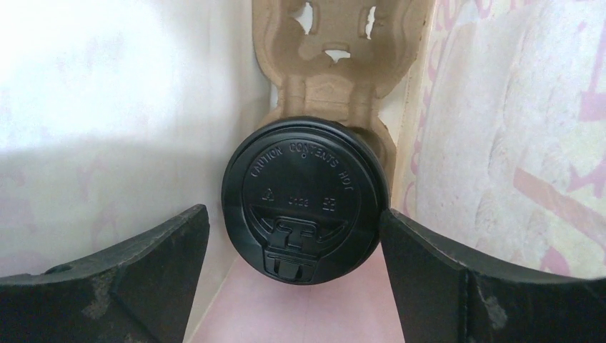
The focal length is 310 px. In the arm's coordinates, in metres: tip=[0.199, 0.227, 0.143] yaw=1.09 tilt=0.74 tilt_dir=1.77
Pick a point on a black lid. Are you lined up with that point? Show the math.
Black lid: at (306, 192)
Spot straight below the gripper: (292, 212)
Offset right in the image ≈ 0.006 m
Offset up in the image ≈ 0.011 m
Image right, in the arm's axes = (cos(yaw), sin(yaw)) = (cos(1.09), sin(1.09)) = (0.462, 0.887)
Image up, in the arm's axes = (-sin(yaw), cos(yaw)) = (-0.887, 0.462)
Move = offset right × image right + offset up × image up = 0.006 × (0.462, 0.887) + 0.011 × (-0.887, 0.462) = (-0.007, 0.010) m
Goal = tip + move = (0.199, 0.227) + (-0.007, 0.010) = (0.192, 0.237) m
Distance to move = √((-0.007)² + 0.010²) = 0.012 m
Lined up (within 0.02 m)? 0.012 < 0.02, so yes
